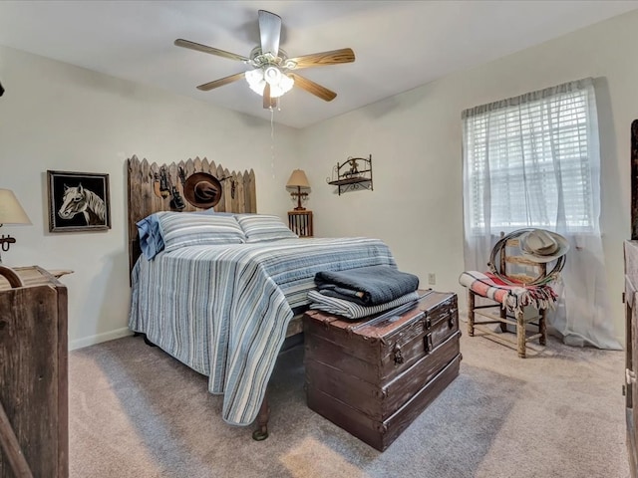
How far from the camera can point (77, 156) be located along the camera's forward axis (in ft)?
8.38

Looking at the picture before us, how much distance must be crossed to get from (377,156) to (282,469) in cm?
311

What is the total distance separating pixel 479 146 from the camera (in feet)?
8.94

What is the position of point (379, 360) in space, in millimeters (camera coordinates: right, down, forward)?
(253, 511, 1263)

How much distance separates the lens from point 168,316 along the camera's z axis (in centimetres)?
214

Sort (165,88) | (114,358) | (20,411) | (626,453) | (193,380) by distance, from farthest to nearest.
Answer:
1. (165,88)
2. (114,358)
3. (193,380)
4. (626,453)
5. (20,411)

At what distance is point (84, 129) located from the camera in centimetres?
258

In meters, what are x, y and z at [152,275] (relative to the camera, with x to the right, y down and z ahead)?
(-1.36, 0.30, 2.46)

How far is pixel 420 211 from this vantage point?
10.5 ft

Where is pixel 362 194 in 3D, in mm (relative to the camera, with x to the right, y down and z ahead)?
(537, -549, 3732)

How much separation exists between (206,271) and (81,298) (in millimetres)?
1586

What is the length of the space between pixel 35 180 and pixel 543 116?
4038 mm

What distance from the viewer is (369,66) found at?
270 centimetres

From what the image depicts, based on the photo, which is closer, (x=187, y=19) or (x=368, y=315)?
(x=368, y=315)

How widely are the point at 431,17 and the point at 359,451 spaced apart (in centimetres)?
262

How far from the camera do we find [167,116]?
3086 millimetres

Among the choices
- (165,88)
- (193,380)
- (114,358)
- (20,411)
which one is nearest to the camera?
(20,411)

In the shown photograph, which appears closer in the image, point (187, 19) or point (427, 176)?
point (187, 19)

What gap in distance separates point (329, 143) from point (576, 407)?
3490mm

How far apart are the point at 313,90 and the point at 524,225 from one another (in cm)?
207

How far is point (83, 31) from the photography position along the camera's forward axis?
2107mm

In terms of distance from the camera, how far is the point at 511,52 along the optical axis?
254 centimetres

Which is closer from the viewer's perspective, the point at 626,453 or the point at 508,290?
the point at 626,453
